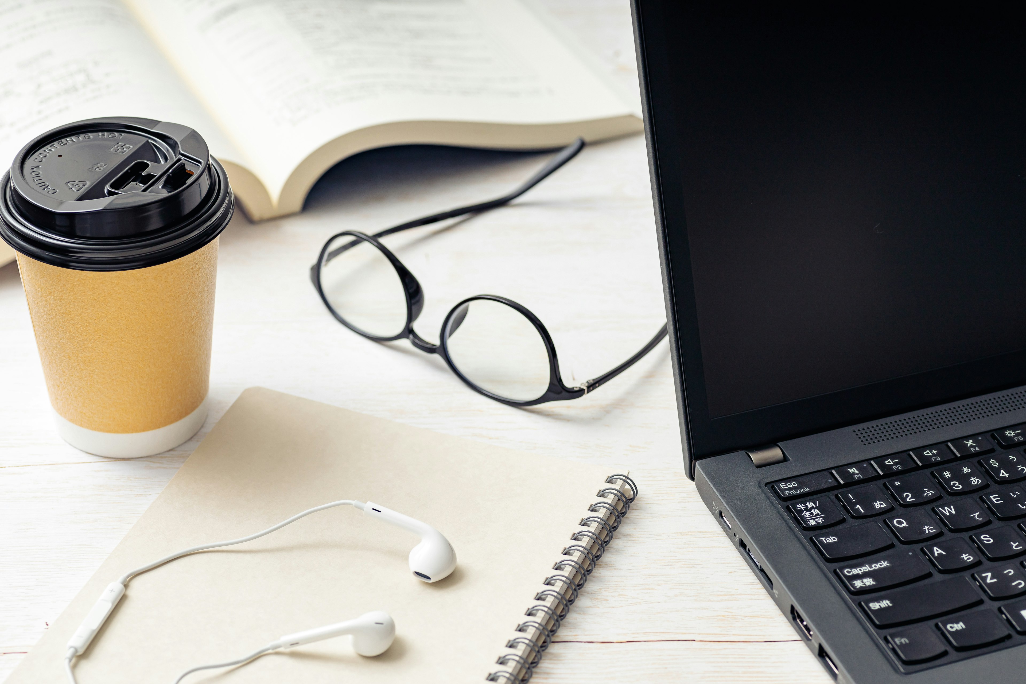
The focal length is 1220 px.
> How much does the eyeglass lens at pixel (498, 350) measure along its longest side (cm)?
4.9
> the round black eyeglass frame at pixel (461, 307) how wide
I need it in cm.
13.4
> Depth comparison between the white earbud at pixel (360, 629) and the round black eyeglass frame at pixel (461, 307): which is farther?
round black eyeglass frame
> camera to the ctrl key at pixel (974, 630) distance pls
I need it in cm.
36.4
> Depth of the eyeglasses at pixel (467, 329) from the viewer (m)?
0.495
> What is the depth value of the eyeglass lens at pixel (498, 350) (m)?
0.495
